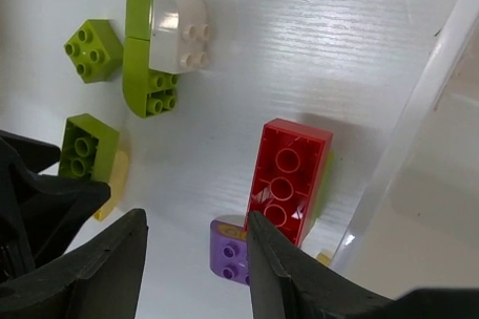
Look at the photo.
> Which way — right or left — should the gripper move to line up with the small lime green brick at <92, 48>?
Left.
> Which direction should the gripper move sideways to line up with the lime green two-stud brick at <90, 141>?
Left.
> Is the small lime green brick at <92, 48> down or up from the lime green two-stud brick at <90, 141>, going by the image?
Up.
